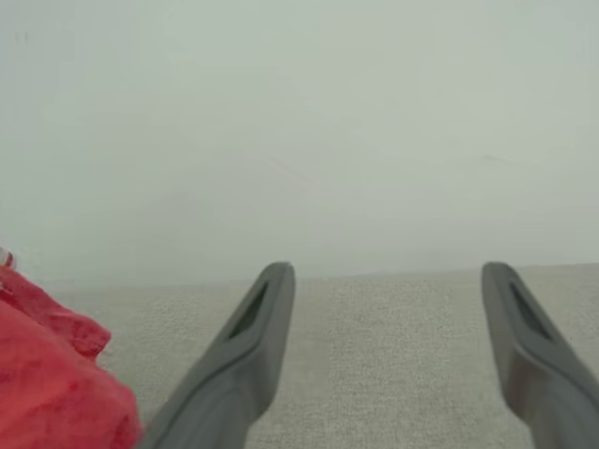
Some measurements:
Estimate the camera's range to the pale wall at 384,51. Reply in plain English.
The camera is 0.556 metres from the pale wall at 384,51.
Could you work out the distance between point 219,442 and the pale wall at 384,51? Reply in plain English.
My estimate is 0.551 metres.
Taking 1 metre as the threshold, is point 414,295 beyond it from the camera? Write 1 for yes and 0 for no.
0
Which is further off, point 576,2 or point 219,442? Reply in plain English.
Point 576,2 is deeper.
Is point 305,349 located more distant from the camera compared to point 197,399? Write 1 for yes and 0 for no.
1
what is distance of point 237,106 to the camera
Reply in plain English.
The camera is 0.605 metres from point 237,106.
distance camera point 147,89
Reply in plain English.
Looks like 0.615 metres.
How far from point 576,2 is point 237,106? Reply in plain English.
About 0.420 metres.
